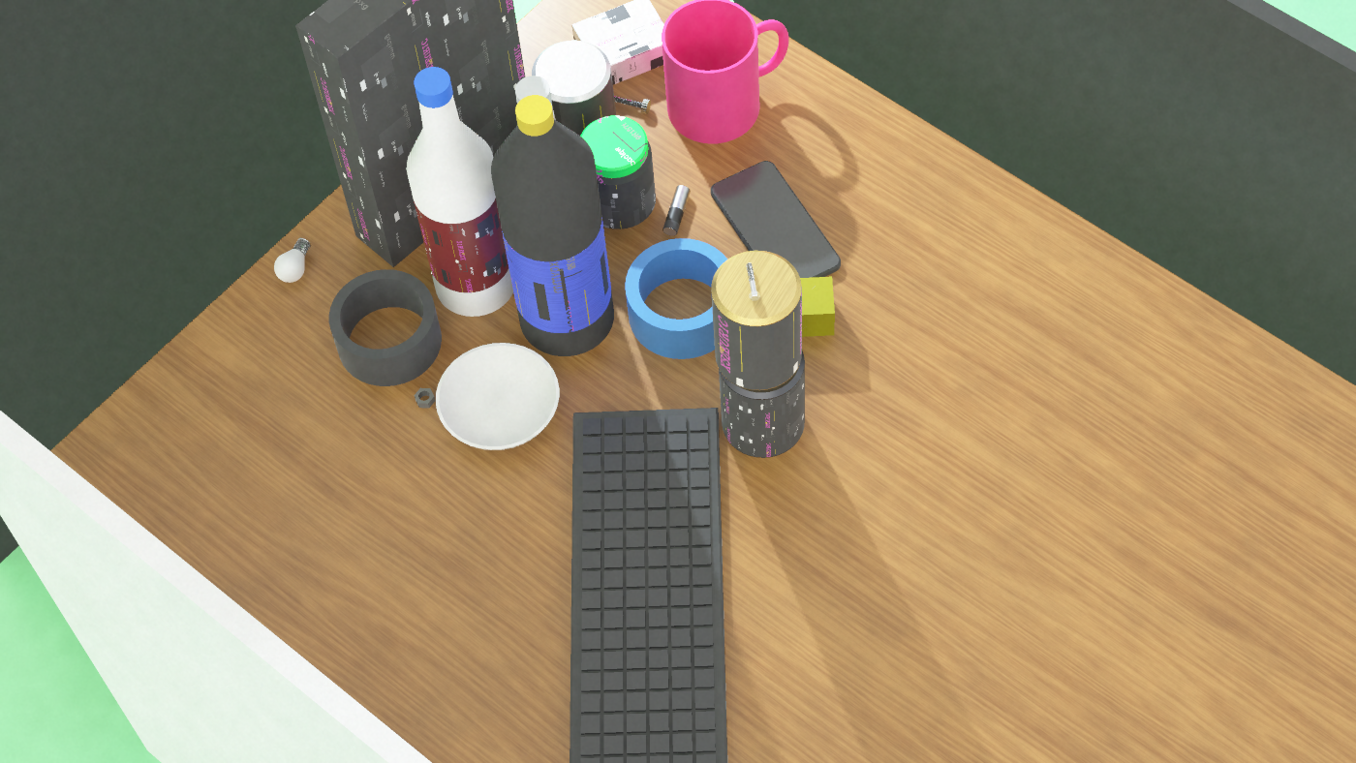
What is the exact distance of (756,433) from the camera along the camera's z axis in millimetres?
2052

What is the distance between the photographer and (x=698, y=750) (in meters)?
1.934

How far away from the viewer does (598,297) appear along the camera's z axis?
2104mm

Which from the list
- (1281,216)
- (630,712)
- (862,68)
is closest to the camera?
(630,712)

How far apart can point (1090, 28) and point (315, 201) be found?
1012 millimetres

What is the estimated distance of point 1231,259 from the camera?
2.438 m

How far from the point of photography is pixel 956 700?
77.36 inches

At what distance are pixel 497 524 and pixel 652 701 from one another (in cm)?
22.6

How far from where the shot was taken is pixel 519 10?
3153 mm

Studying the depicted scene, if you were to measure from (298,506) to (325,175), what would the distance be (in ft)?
2.775

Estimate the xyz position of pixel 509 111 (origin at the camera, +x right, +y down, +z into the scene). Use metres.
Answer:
(-0.157, -0.252, 2.204)

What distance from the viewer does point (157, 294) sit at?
2.707m

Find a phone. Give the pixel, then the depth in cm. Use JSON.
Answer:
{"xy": [774, 220], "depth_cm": 221.5}

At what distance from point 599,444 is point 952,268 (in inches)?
14.80

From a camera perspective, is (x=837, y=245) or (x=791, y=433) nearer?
(x=791, y=433)

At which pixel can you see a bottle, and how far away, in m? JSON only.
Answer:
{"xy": [553, 232], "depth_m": 1.989}

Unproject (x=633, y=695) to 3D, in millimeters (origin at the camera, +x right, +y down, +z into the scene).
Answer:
(-37, 262, 1962)

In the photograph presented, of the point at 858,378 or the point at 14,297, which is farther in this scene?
the point at 14,297

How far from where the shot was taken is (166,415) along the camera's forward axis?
214.4cm
